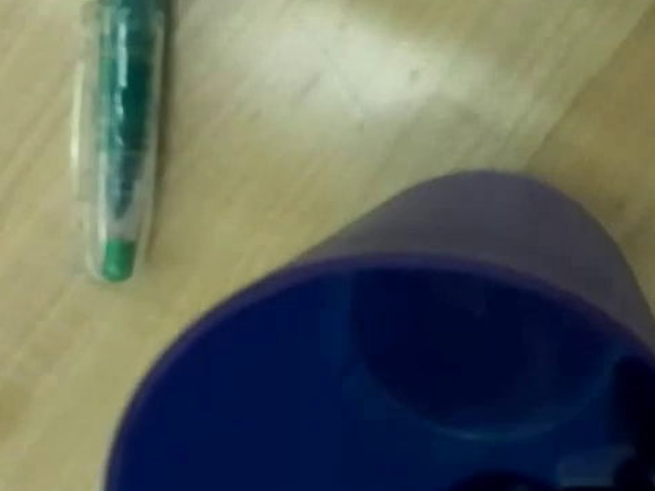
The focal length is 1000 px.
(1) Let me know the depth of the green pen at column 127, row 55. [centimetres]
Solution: 20.9 cm.
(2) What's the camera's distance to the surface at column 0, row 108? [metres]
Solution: The surface at column 0, row 108 sits about 0.227 m away.
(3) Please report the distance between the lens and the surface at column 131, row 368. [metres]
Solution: Roughly 0.235 m from the viewpoint.
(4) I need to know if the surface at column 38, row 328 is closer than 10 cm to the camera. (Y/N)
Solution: N
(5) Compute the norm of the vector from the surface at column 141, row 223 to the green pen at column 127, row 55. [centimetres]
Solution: About 3.4 cm.
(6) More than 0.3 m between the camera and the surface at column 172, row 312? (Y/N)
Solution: N
